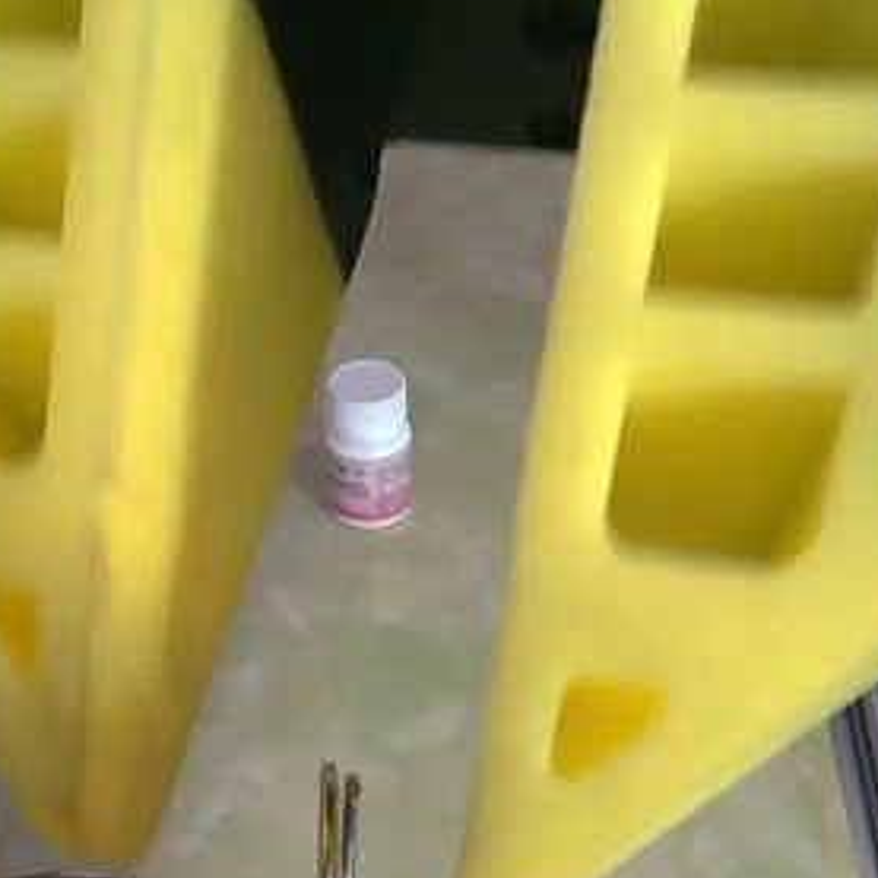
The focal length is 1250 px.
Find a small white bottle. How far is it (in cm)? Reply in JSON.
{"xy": [366, 388], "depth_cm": 39.8}
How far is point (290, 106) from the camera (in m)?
0.095
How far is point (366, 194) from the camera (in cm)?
12.9
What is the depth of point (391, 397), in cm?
39.5
